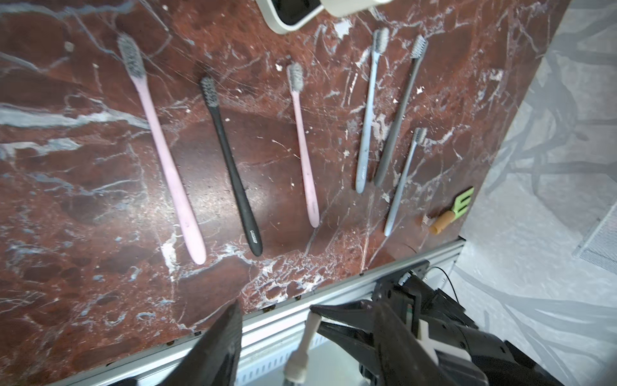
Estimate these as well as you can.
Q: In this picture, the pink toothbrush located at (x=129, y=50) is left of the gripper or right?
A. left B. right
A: A
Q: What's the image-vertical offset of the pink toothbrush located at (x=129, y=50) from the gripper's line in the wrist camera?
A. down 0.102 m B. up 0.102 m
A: B
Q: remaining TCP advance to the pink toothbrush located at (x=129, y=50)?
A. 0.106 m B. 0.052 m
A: A
